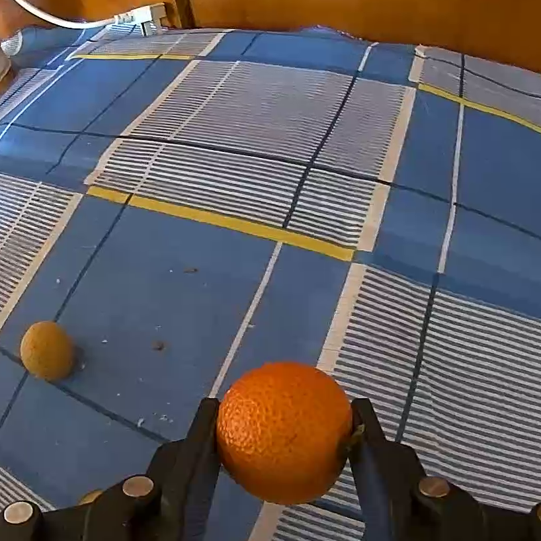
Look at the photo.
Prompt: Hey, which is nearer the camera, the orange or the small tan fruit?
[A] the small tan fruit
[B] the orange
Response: [B] the orange

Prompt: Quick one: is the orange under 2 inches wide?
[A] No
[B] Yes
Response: [B] Yes

